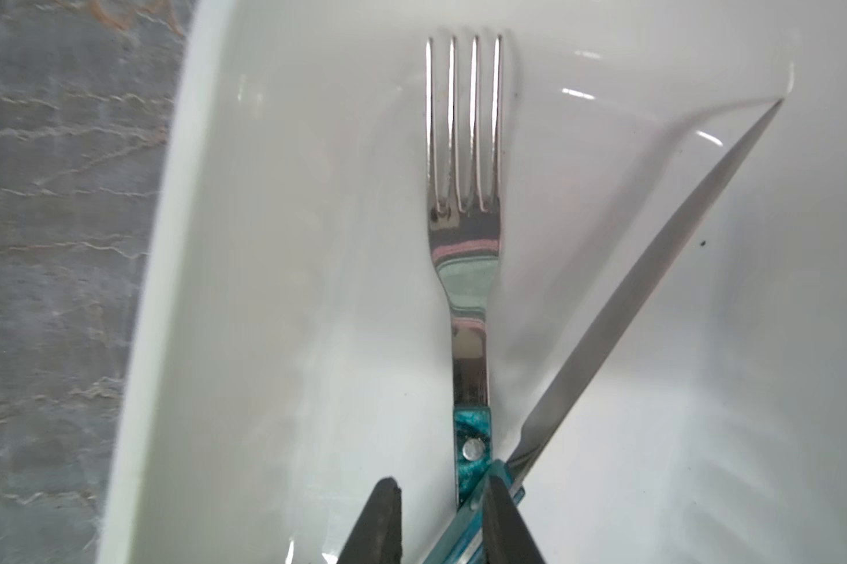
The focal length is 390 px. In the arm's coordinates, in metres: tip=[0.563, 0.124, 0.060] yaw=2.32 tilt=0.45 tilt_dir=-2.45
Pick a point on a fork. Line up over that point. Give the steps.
Fork: at (463, 194)
Spot straight below the gripper: (434, 442)
Offset right in the image ≈ 0.010 m
Offset up in the image ≈ 0.077 m
Image right, in the arm's axes = (cos(yaw), sin(yaw)) = (cos(2.32), sin(2.32)) = (-0.681, 0.732)
Image up, in the arm's axes = (-sin(yaw), cos(yaw)) = (-0.732, -0.681)
Move = offset right * image right + offset up * image up = 0.010 * (-0.681, 0.732) + 0.077 * (-0.732, -0.681) = (-0.063, -0.045) m
Goal = tip + move = (0.563, 0.124) + (-0.063, -0.045) = (0.500, 0.079) m
Length of the move = sqrt((-0.063)^2 + (-0.045)^2) = 0.077 m
Lined up before moving (within 0.02 m)? 0.077 >= 0.02, so no
